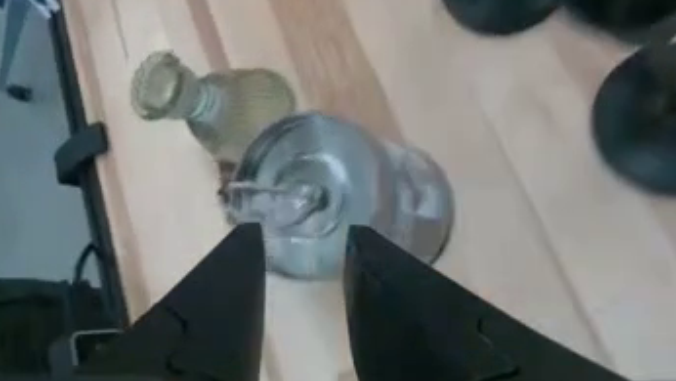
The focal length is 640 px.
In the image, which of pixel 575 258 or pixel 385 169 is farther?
pixel 575 258

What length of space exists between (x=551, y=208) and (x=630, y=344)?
6.5cm

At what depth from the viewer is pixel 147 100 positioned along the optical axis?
1.064 feet

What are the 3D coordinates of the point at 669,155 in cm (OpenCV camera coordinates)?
(13.7, -1.6, 28.7)

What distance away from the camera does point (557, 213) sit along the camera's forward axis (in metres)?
0.31

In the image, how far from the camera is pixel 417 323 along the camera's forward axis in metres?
0.07

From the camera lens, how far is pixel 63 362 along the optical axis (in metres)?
0.38

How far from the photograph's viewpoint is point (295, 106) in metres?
0.39

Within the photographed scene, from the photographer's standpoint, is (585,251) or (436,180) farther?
(436,180)

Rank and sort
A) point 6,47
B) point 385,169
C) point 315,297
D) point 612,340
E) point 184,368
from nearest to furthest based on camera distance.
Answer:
point 184,368 < point 385,169 < point 612,340 < point 315,297 < point 6,47

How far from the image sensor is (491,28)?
0.33 meters

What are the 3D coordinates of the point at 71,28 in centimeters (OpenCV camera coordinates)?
(-22.6, -13.7, 50.4)

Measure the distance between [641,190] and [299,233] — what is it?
14.9cm

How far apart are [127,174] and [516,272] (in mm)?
275

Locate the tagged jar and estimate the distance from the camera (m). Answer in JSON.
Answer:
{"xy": [333, 194], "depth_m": 0.272}

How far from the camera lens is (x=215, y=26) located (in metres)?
0.43

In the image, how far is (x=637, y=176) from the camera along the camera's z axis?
0.29 m
